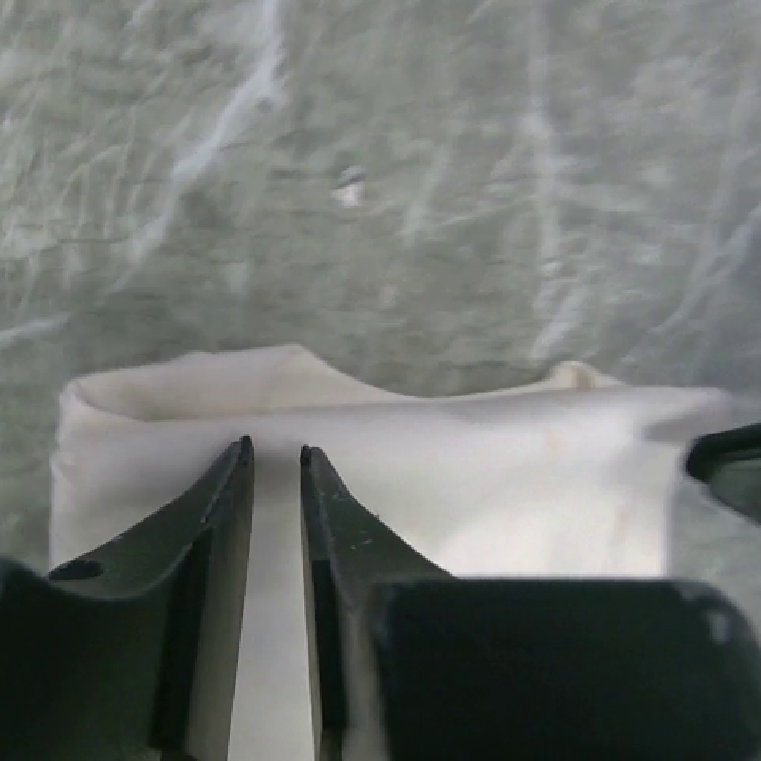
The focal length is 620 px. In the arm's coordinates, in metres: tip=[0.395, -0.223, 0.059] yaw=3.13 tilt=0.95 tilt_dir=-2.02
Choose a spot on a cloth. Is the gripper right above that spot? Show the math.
Cloth: at (541, 479)
Going straight down, the gripper lands at: (220, 439)
Gap right in the picture ≈ 0.129 m
Gap up in the picture ≈ -0.022 m
Picture right, in the arm's axes = (cos(yaw), sin(yaw)) = (cos(3.13), sin(3.13)) = (-1.000, 0.012)
Picture up, in the arm's axes = (-sin(yaw), cos(yaw)) = (-0.012, -1.000)
Move = gap right × picture right + gap up × picture up = 0.129 × (-1.000, 0.012) + (-0.022) × (-0.012, -1.000) = (-0.129, 0.024) m
Target = tip + move = (0.395, -0.223) + (-0.129, 0.024) = (0.266, -0.199) m
Length of the move = √((-0.129)² + 0.024²) = 0.131 m
Lined up (within 0.02 m)? 0.131 ≥ 0.02, so no
